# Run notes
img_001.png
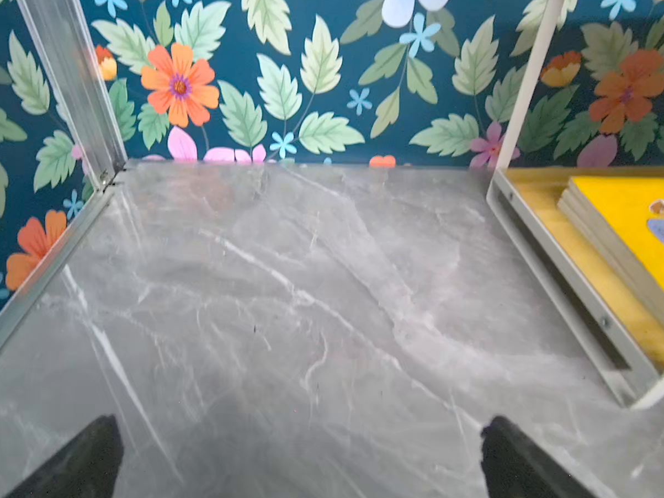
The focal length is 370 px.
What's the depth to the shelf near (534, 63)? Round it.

0.30 metres.

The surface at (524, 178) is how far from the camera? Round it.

0.35 metres.

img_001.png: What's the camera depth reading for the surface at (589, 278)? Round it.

0.26 metres.

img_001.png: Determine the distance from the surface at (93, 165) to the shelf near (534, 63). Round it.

0.48 metres.

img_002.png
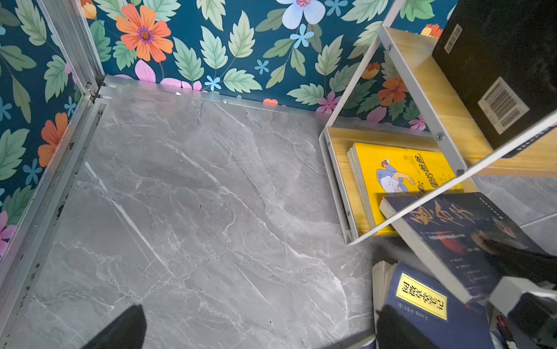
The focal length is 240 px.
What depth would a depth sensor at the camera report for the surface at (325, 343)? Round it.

0.30 metres.

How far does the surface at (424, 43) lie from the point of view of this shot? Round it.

0.32 metres.

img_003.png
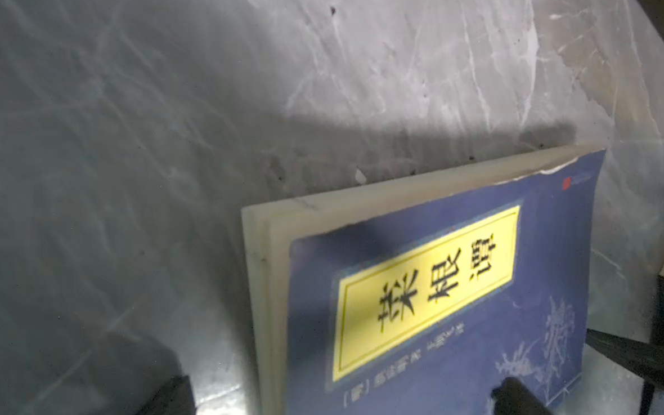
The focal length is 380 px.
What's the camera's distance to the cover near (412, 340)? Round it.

0.13 metres.

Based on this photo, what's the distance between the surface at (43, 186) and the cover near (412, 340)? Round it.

0.11 metres.

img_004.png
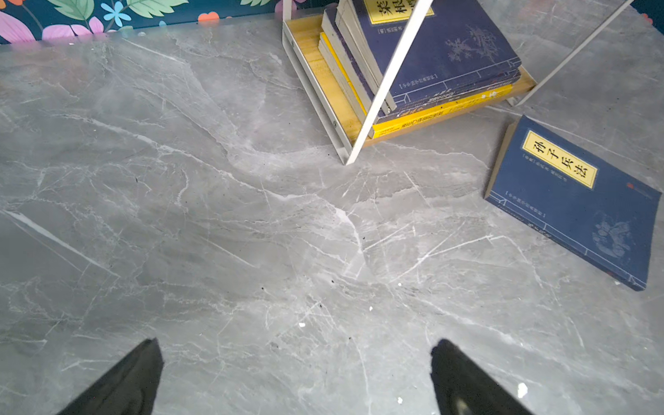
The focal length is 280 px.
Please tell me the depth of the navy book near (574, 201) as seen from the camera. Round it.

0.38 metres.

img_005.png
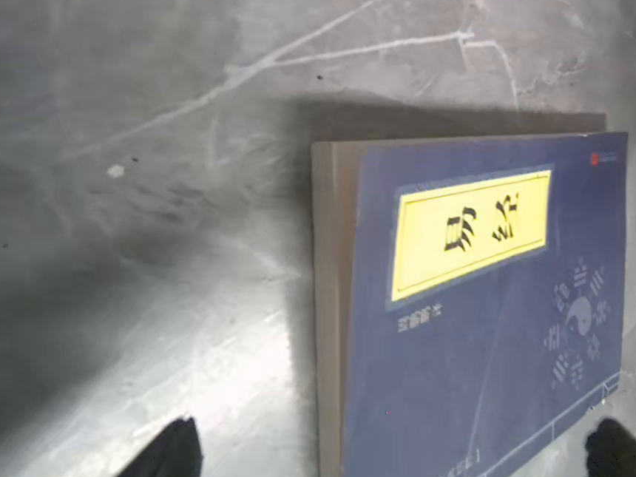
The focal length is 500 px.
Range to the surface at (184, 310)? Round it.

0.13 metres.

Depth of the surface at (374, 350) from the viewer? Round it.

0.15 metres.

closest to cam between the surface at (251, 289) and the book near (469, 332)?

The surface at (251, 289).

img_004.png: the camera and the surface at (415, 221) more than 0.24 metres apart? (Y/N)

Y.

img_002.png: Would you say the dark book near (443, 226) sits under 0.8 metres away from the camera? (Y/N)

Y.

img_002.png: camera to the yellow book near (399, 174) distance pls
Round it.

0.42 metres.

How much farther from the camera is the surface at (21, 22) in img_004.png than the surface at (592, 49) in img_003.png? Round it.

0.10 metres.

